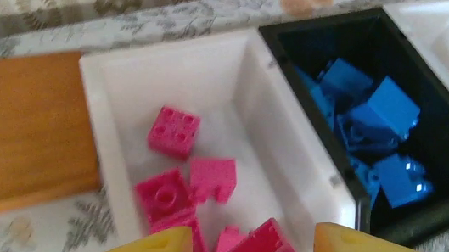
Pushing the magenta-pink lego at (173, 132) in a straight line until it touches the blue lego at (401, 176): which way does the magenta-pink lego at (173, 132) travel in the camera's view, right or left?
right

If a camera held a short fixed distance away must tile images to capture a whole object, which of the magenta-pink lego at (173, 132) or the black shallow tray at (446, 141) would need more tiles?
the black shallow tray

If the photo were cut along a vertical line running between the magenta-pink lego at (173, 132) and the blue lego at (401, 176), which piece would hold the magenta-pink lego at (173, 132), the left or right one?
left

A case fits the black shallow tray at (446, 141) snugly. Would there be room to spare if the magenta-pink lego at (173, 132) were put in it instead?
yes

